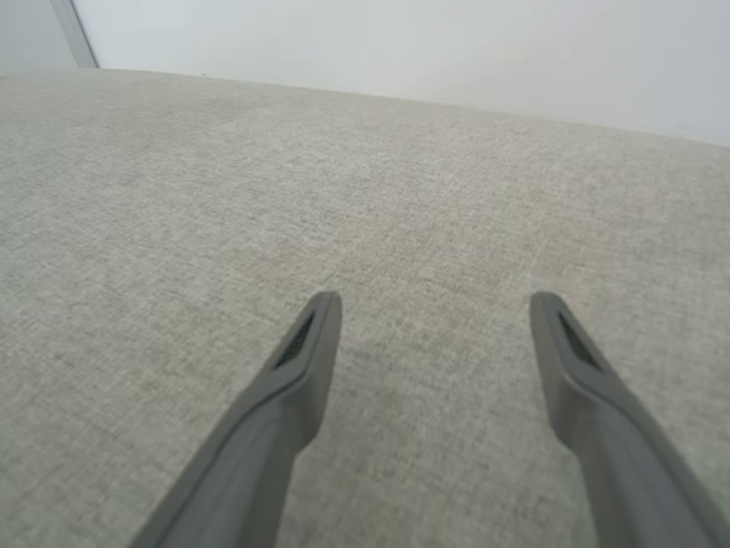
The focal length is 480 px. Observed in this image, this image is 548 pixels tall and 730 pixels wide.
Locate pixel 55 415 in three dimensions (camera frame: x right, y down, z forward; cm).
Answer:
(-6.8, 3.1, 11.0)

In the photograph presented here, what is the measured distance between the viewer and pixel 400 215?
16.1 centimetres

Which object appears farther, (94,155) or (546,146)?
(94,155)

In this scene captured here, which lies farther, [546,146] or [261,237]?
[546,146]

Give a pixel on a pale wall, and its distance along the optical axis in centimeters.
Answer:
[537,23], 41.2 centimeters

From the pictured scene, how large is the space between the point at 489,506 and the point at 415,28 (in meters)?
0.50

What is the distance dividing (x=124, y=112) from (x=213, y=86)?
0.07 meters

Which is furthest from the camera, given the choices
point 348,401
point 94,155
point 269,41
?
point 269,41

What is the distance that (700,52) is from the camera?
347 millimetres

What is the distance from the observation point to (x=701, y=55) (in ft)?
1.14

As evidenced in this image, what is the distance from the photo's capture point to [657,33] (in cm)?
35.9

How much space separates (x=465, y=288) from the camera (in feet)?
0.41

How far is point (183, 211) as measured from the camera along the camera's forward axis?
179 millimetres

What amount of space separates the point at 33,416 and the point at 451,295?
100mm

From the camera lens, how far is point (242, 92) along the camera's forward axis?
322 mm

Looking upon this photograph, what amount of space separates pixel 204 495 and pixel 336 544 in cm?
2.6

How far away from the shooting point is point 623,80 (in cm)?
39.2

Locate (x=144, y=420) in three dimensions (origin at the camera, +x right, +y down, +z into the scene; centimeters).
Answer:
(-4.7, 3.1, 10.6)
